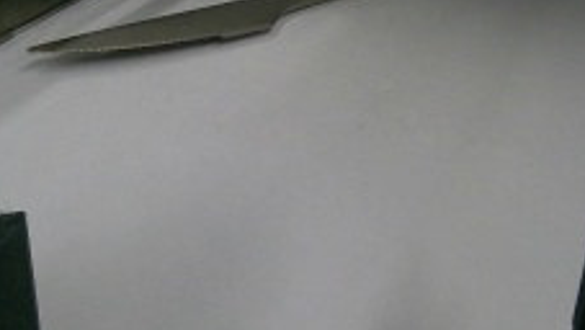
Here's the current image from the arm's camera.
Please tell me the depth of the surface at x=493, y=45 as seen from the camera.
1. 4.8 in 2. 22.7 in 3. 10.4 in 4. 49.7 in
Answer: 3
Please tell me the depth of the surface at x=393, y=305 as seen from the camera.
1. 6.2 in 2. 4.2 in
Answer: 1
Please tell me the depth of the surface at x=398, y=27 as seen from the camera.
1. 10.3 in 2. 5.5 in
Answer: 1
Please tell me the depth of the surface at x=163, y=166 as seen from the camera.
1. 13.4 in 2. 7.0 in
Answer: 2
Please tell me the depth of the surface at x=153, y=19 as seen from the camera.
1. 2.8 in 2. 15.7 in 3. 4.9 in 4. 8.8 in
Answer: 4
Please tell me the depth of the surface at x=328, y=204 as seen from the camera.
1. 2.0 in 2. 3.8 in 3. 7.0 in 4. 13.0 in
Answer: 3
